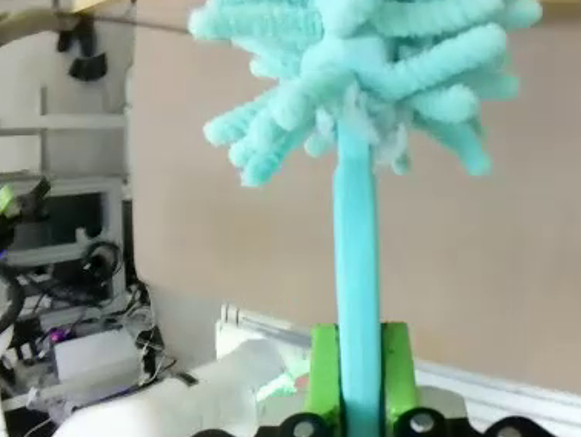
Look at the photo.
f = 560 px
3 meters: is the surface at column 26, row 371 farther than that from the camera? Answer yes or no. no
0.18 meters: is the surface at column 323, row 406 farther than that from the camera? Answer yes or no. no
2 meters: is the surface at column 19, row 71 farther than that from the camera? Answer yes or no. yes
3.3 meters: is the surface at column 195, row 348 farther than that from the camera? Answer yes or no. no
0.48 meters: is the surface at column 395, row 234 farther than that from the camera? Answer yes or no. yes
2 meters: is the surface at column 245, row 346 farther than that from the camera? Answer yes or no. no
